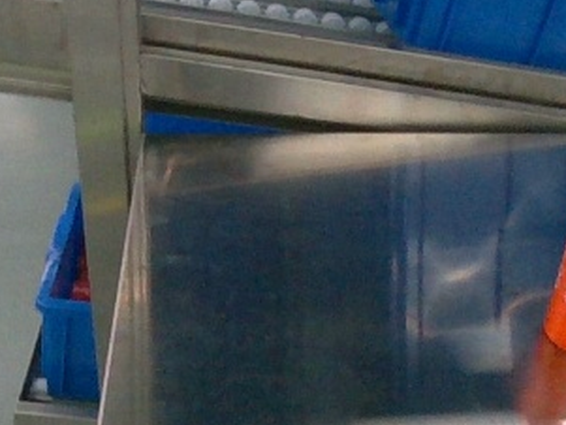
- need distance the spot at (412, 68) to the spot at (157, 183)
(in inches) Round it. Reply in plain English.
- A string stretched from the spot at (412, 68) to the spot at (157, 183) would measure 12 inches.
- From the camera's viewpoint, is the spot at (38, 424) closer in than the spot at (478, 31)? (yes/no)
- no
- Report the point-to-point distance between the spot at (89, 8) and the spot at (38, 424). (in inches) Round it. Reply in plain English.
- The direct distance between the spot at (89, 8) and the spot at (38, 424) works out to 23 inches.
